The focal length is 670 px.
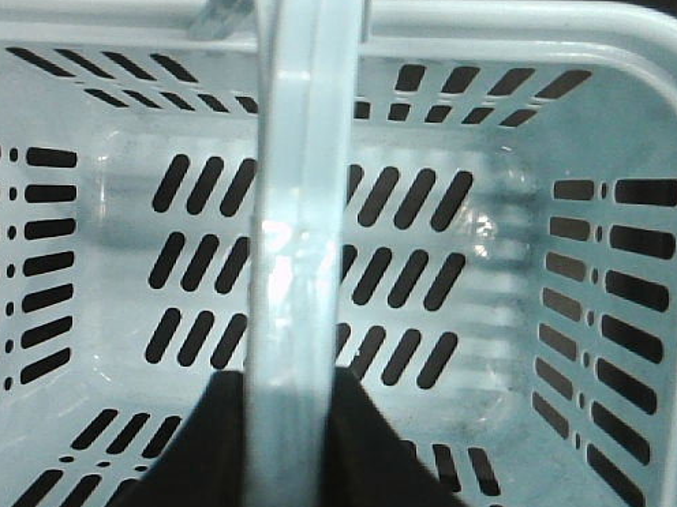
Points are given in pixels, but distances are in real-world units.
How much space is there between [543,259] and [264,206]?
0.260 m

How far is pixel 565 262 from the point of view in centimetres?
30.7

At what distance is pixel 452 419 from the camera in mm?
355

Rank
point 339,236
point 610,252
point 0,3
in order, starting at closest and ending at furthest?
point 339,236, point 0,3, point 610,252

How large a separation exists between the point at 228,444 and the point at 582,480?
218 millimetres

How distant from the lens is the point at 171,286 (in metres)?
0.354

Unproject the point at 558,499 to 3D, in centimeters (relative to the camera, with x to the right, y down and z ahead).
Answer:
(8.4, 9.5, 27.0)

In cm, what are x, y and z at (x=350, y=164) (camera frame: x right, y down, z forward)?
(0.6, -4.5, 34.3)

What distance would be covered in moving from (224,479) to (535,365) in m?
0.276

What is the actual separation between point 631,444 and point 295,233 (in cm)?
19.6

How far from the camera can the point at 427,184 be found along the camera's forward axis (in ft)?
1.129

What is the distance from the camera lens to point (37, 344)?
1.014 feet

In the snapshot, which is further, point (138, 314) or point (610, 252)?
point (138, 314)

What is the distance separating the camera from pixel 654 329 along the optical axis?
0.224 meters

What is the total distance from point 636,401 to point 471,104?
0.125 metres

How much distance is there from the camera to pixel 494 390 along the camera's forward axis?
0.354 meters

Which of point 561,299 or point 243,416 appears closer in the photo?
point 243,416

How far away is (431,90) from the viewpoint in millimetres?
251

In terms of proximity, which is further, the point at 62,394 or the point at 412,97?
the point at 62,394

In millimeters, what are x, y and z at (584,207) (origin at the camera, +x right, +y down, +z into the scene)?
(100, -19, 286)

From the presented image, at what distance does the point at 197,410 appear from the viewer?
0.099 meters

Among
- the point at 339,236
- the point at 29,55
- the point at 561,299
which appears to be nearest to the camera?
the point at 339,236

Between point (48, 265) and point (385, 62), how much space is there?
0.640ft
